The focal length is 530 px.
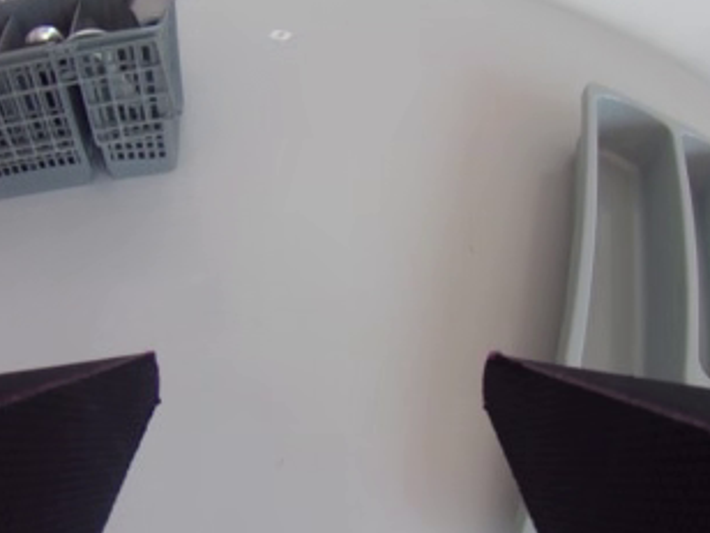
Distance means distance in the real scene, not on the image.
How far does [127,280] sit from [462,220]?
223 millimetres

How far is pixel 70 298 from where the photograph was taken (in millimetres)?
284

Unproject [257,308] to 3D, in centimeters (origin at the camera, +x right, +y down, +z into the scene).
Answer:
(-5.6, 2.4, 30.0)

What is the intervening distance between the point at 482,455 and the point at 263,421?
0.119 meters

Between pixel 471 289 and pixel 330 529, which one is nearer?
pixel 330 529

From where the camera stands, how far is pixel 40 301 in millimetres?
279

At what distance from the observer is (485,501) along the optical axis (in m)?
0.254

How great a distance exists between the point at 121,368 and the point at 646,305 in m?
0.347

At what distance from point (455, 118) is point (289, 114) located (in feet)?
0.448

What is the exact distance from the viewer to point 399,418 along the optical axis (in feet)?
0.905

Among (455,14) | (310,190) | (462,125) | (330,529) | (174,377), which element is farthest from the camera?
(455,14)

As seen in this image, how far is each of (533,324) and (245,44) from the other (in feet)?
1.117

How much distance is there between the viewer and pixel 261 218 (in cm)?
33.6

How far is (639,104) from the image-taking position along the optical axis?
375mm

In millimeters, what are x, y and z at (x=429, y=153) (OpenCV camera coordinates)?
(57, -85, 389)

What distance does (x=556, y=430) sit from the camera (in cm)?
7.8

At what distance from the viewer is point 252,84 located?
0.409 m

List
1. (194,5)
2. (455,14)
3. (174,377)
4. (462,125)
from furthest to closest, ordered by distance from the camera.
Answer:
1. (455,14)
2. (194,5)
3. (462,125)
4. (174,377)

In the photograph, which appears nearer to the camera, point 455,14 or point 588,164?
point 588,164

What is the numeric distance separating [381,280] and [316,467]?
0.121m

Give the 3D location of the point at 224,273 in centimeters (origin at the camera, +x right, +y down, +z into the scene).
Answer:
(-7.8, 0.5, 31.0)

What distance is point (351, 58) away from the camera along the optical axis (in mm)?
445

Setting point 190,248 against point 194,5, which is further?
point 194,5
